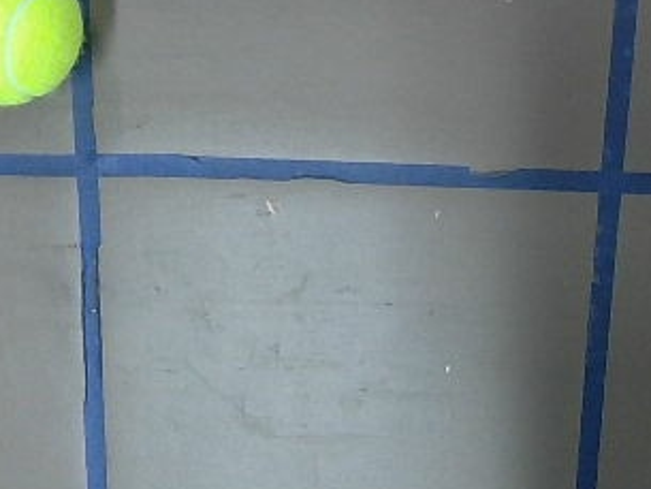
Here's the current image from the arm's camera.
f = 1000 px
measured depth of the spot at x=7, y=353 (m)	0.491
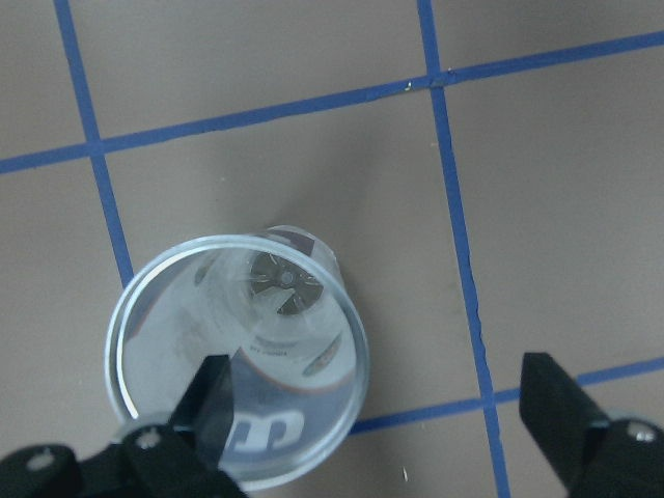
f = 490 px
measured depth of the spot at x=316, y=66 (m)	0.336
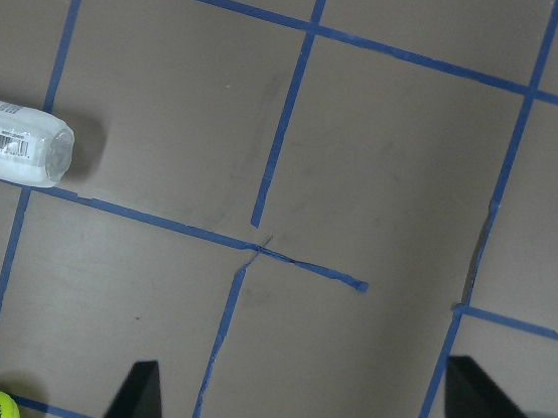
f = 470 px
measured depth of the spot at x=529, y=366 (m)	0.511
